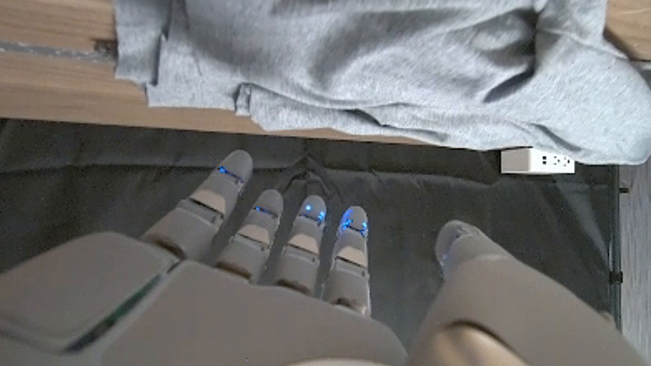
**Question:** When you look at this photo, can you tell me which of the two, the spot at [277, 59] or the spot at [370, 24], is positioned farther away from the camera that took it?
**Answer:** The spot at [277, 59].

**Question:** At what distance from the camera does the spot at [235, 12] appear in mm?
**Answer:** 149 mm.

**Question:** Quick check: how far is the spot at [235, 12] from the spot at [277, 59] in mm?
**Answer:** 58 mm.

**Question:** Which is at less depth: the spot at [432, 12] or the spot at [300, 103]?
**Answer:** The spot at [432, 12].

